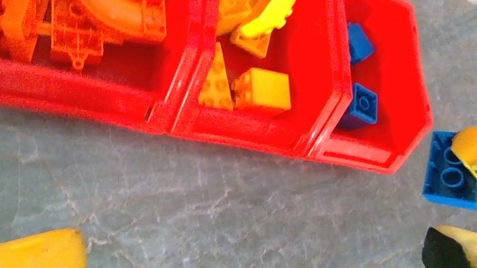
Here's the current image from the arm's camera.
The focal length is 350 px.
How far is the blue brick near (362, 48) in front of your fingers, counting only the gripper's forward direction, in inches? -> About 12.1 inches
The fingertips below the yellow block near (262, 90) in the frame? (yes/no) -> Yes
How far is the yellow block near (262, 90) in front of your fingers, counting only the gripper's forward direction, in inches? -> About 7.9 inches
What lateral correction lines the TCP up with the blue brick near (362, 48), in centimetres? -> Right by 12.0 centimetres
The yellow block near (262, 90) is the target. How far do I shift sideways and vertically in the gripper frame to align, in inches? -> Right by 0.3 inches / down by 1.3 inches
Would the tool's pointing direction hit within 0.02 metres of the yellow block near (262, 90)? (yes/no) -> No
